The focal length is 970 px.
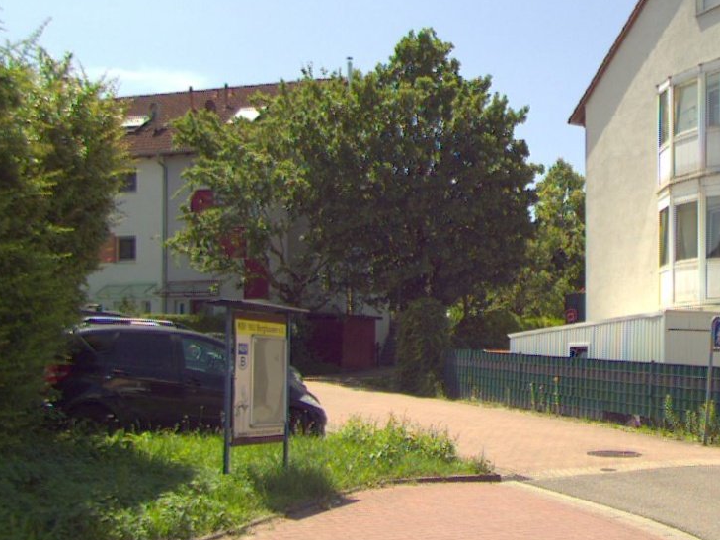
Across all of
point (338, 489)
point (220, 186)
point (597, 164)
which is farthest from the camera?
point (220, 186)

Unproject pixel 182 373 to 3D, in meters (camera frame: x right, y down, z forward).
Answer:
(-2.26, 1.31, 12.99)

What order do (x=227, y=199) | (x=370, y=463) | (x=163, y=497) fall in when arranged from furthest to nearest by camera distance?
(x=227, y=199) → (x=370, y=463) → (x=163, y=497)

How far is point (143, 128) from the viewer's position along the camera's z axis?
140 feet

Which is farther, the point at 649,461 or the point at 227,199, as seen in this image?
the point at 227,199

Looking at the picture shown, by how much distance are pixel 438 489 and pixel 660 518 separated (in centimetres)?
237

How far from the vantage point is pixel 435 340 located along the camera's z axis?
26.8 m

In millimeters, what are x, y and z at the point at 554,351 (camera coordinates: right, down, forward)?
(4313, 1720, 21031)

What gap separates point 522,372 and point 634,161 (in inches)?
241

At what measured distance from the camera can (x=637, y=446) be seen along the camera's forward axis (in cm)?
1342

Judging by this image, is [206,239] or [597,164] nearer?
[597,164]

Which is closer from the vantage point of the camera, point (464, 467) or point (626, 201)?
point (464, 467)

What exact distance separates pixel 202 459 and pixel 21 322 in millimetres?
2232

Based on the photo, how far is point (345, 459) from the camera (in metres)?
10.6

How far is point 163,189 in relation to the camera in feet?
135

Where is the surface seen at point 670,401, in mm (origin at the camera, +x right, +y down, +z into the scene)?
(5737, 2316, 17302)

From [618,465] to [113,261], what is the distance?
1294 inches

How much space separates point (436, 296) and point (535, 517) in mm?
19139

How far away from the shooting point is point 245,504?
8.40 m

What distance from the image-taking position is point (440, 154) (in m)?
29.6

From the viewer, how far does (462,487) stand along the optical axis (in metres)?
9.94

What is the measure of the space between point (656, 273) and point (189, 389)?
1312cm

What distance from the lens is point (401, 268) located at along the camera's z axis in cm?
2857
